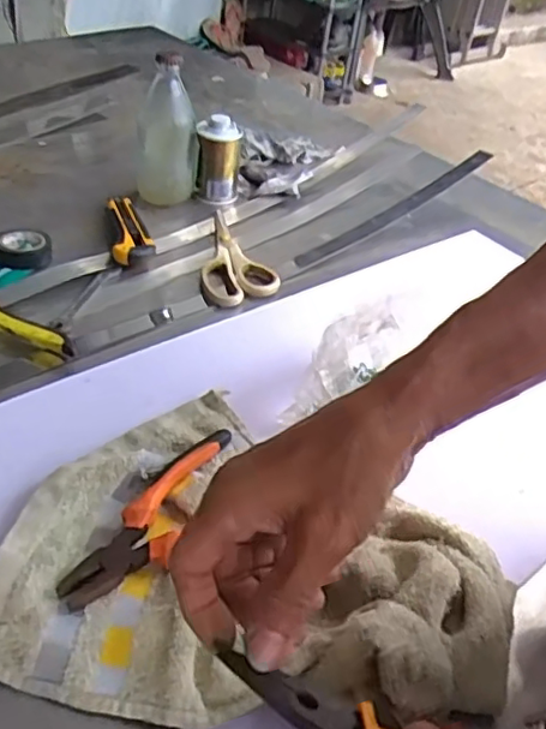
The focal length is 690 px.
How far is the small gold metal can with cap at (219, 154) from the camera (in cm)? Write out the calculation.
Opposite edges: (219, 113), (219, 206)
Physical size ≈ 11.1 cm
Size in pixels = 206 − 113 = 93 px
Depth = focal length × physical size / size in pixels = 690 × 11.1 / 93 = 82.4 cm
